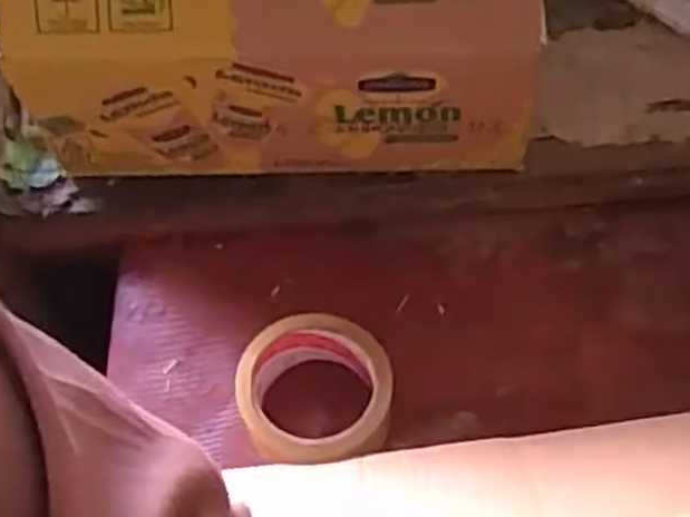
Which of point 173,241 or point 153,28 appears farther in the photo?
point 173,241

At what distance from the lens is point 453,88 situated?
0.564 metres

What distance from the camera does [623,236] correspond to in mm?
654

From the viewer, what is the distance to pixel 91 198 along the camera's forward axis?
0.658 meters

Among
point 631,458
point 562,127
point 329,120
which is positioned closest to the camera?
point 631,458

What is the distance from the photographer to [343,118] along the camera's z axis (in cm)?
59.7

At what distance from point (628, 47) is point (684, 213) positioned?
14.1cm

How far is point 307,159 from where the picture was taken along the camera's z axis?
640mm

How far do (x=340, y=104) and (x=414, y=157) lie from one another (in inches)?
3.05

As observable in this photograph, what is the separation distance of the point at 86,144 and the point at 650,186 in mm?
408

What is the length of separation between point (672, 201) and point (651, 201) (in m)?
0.016

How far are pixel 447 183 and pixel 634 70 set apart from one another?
17.4 centimetres

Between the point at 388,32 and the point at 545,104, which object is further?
the point at 545,104

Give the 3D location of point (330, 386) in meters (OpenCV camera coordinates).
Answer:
(-0.010, 0.089, 0.623)

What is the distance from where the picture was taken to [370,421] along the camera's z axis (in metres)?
0.550

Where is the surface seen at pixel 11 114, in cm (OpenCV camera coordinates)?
(-24.8, -10.7, 67.4)

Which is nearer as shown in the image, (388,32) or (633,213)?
(388,32)

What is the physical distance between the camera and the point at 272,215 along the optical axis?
0.661 meters

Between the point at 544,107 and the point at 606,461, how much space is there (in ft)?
0.956

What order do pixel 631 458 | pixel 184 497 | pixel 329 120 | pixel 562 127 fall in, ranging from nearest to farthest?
pixel 184 497
pixel 631 458
pixel 329 120
pixel 562 127

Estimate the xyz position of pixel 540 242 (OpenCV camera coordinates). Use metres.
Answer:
(0.144, -0.012, 0.655)

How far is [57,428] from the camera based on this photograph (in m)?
0.261

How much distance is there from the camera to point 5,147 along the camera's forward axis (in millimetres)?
665
